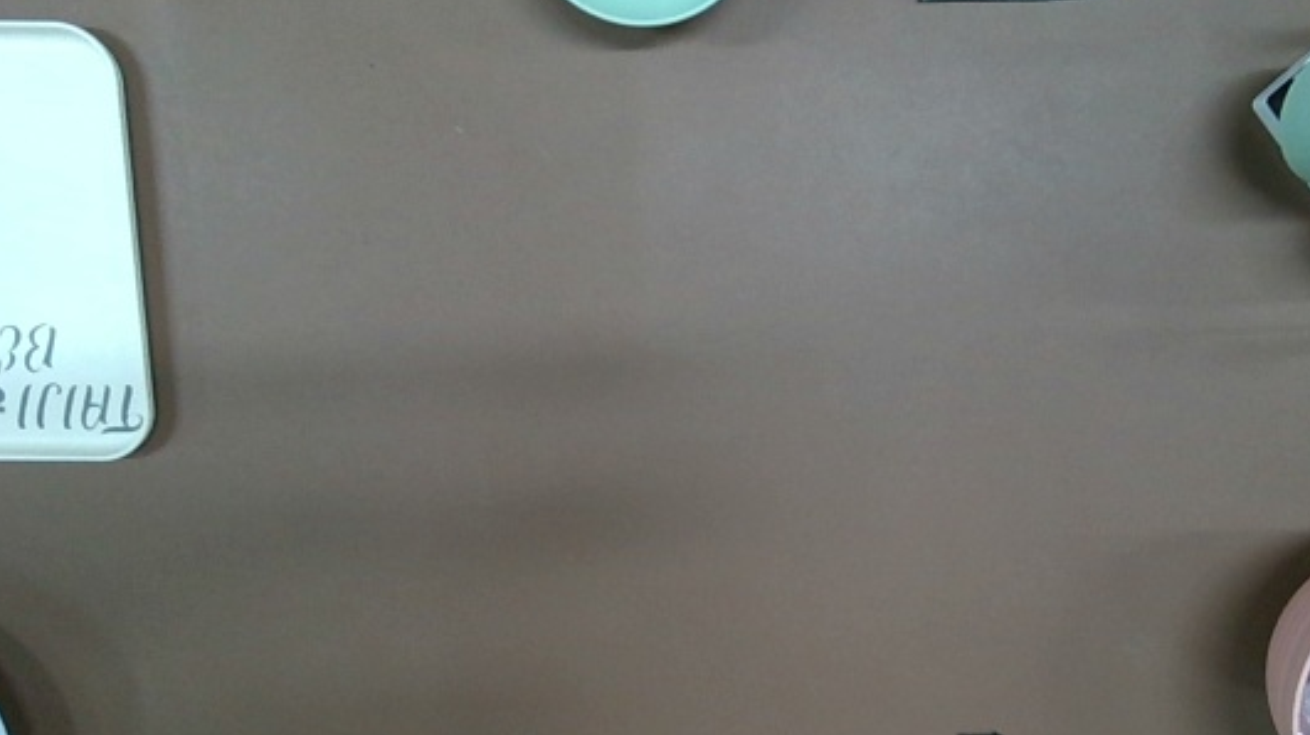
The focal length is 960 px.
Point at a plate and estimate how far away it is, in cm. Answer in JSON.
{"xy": [48, 336], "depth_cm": 59.9}
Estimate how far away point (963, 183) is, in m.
0.582
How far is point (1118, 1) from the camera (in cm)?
56.3
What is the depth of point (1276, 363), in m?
0.599
